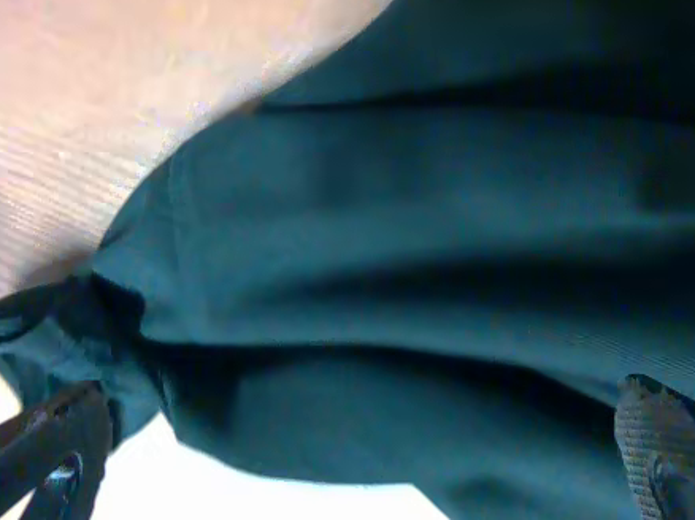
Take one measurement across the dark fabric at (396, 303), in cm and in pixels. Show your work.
Real size ≈ 15.2 cm
Edges: (396, 0), (396, 482)
Size in pixels = 482 − 0 = 482 px
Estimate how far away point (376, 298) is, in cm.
16.3
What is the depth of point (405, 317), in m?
0.160
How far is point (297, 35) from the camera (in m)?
0.161
